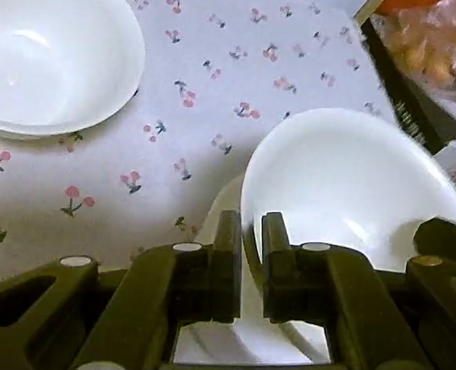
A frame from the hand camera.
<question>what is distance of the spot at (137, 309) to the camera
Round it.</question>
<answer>3 in</answer>
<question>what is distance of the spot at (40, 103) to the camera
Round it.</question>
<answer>9 in</answer>
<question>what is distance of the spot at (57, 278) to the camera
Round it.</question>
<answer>4 in</answer>
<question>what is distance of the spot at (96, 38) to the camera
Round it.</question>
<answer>10 in</answer>
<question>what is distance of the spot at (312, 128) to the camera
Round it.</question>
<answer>8 in</answer>
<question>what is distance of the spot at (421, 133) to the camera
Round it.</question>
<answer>22 in</answer>
